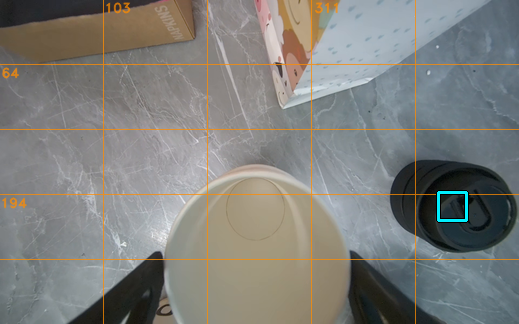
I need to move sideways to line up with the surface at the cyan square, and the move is nineteen centimetres right.
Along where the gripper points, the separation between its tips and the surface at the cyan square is eight centimetres.
